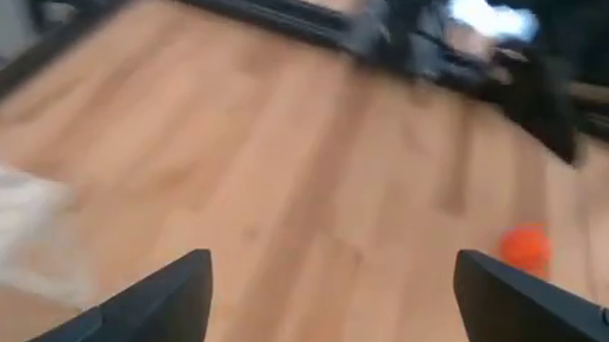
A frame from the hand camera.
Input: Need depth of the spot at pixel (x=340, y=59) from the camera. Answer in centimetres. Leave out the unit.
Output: 63.5
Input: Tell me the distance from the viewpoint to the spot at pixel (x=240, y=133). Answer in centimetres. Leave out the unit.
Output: 50.0
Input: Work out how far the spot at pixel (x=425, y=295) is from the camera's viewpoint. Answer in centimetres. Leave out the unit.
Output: 40.3
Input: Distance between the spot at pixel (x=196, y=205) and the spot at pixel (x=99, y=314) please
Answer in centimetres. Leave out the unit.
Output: 36.3
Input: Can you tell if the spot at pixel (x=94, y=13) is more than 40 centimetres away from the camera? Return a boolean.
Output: true
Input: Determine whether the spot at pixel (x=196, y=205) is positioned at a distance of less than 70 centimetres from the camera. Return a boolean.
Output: true
